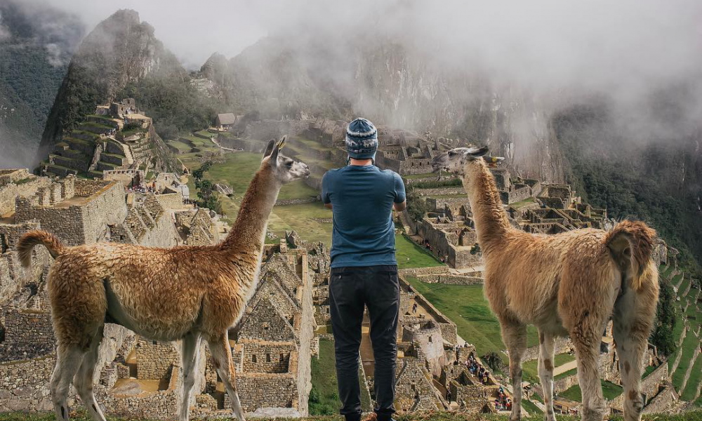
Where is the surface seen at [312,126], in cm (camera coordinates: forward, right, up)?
(7488, -464, 1018)

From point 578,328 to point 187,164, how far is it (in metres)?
56.9

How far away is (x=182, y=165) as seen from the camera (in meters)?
56.5

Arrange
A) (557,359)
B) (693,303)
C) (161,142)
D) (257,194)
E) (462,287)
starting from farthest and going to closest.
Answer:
(161,142) → (693,303) → (462,287) → (557,359) → (257,194)

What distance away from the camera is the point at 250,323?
1205cm

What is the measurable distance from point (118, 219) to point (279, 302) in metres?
5.19

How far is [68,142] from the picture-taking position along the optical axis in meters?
49.7

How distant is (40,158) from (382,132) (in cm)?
3411

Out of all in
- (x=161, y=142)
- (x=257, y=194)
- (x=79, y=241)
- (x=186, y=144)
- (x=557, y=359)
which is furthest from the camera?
(x=186, y=144)

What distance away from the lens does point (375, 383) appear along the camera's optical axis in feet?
16.3

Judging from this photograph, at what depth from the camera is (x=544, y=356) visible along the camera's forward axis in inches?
227

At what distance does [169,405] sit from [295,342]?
3348mm

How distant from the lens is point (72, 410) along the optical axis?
7.18 metres

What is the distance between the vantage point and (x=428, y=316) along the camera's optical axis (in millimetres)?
24234

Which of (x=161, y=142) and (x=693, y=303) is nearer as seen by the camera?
(x=693, y=303)

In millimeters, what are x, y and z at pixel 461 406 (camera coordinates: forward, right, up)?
(15477, 2774, -4922)

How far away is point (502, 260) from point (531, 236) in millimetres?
384

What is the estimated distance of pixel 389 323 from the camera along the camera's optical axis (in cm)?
484

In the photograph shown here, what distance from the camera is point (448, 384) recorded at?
17.0 metres

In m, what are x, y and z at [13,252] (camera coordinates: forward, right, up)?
(12.53, -6.85, -0.86)

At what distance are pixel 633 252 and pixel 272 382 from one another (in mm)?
7194

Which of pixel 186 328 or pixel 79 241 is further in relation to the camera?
pixel 79 241

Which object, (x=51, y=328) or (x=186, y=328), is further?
(x=51, y=328)
